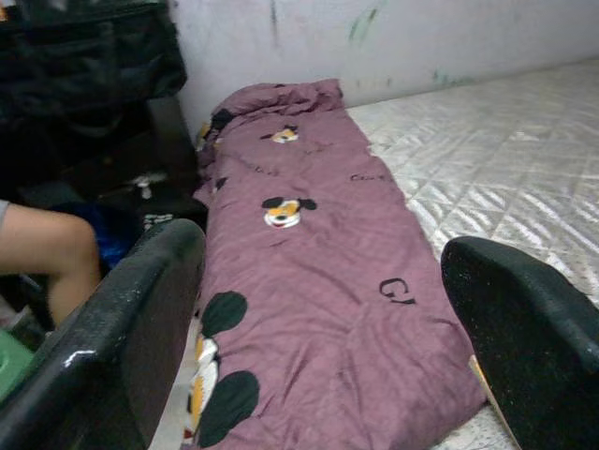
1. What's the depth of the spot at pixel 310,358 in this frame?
Approx. 19.7 inches
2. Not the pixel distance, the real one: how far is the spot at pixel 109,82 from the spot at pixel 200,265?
Approx. 40.0 inches
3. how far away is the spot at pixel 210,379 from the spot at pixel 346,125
Approx. 36.7 inches
